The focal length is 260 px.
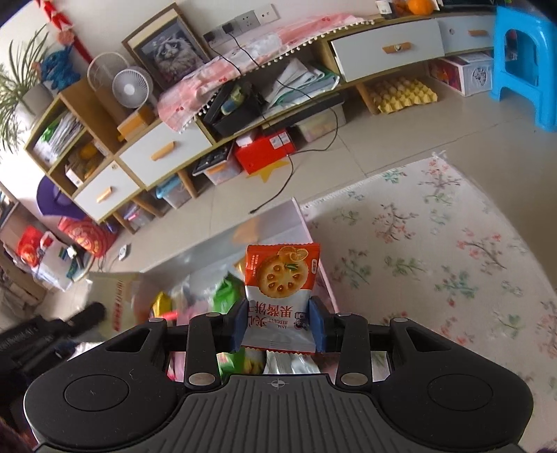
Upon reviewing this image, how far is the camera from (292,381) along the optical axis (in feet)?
0.186

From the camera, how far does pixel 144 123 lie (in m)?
0.804

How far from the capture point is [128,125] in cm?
79.6

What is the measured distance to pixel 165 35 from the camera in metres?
0.729

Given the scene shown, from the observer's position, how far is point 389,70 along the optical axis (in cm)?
72.0

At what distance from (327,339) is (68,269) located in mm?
1890

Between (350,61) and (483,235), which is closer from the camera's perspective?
(483,235)

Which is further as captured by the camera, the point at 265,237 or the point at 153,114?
the point at 153,114

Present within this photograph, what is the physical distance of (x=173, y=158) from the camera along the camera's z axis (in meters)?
0.927

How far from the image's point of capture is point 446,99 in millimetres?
807

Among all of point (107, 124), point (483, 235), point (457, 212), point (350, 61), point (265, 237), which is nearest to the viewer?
point (483, 235)

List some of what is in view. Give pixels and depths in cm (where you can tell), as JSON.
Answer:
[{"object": "floral cloth", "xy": [435, 244], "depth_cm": 22.8}, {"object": "blue stool", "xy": [522, 62]}, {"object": "pink box", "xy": [327, 278]}, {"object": "green packet", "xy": [226, 291], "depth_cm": 23.4}, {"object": "orange biscuit packet", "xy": [280, 278], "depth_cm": 12.1}]

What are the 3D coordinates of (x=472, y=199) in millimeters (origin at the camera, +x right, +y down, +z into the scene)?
(216, -46, 229)

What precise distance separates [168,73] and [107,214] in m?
0.715

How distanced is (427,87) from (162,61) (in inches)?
44.78

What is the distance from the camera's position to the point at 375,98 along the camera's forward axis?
2.972 ft

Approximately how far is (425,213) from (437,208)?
0.055ft

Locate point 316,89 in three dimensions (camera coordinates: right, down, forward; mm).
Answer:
(126, -512, 770)
